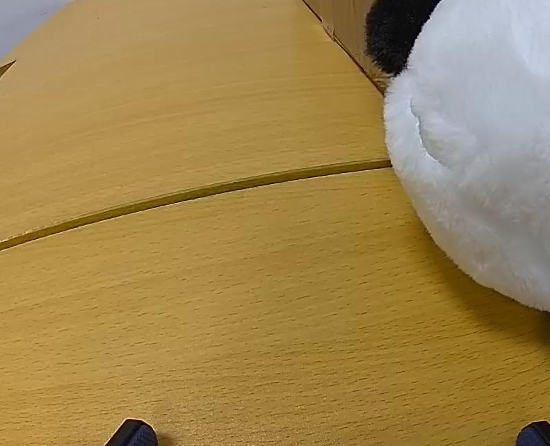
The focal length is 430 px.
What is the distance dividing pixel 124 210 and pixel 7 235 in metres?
0.070

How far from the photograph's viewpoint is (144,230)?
6.91 inches

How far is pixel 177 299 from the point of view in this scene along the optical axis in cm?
14.7

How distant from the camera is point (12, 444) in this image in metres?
0.111

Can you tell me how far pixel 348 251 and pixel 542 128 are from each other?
0.296ft

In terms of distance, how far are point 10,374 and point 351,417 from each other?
0.409 ft

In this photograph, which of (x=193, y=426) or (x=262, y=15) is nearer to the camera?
(x=193, y=426)

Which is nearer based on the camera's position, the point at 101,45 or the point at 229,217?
the point at 229,217

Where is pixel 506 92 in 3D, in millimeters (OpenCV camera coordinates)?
(49, -31, 81)

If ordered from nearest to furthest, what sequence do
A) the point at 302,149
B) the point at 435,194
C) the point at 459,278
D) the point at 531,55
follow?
the point at 531,55 → the point at 435,194 → the point at 459,278 → the point at 302,149

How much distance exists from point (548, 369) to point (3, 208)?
0.267 m

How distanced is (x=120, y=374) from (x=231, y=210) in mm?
80

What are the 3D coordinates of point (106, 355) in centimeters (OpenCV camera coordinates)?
(-5.9, 4.3, 13.3)

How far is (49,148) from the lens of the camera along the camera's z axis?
245mm

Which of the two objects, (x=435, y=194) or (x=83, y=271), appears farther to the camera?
(x=83, y=271)

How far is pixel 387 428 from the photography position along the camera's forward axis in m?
0.106

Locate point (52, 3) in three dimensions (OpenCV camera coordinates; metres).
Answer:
(-0.487, -0.485, 0.739)

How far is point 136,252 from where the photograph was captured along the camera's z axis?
0.167 m

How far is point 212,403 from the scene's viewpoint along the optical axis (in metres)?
0.117

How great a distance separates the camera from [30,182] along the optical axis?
22.0 cm

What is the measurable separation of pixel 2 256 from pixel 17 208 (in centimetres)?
3.6

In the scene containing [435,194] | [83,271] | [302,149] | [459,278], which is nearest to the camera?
[435,194]

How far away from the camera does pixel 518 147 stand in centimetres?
8.1
